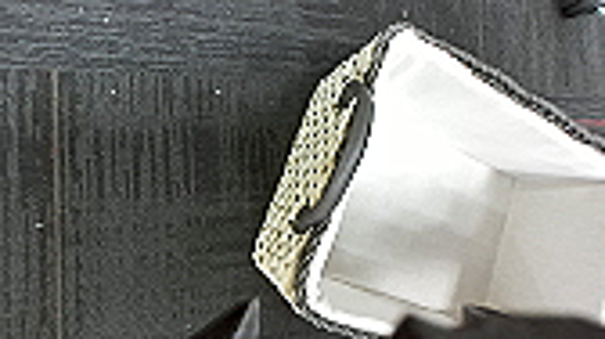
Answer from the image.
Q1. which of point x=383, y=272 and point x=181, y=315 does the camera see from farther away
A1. I think point x=383, y=272.

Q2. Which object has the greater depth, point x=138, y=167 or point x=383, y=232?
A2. It's point x=383, y=232.

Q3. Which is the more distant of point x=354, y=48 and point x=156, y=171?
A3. Point x=354, y=48, it's more distant.

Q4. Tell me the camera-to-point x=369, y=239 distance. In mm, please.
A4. 472 millimetres.

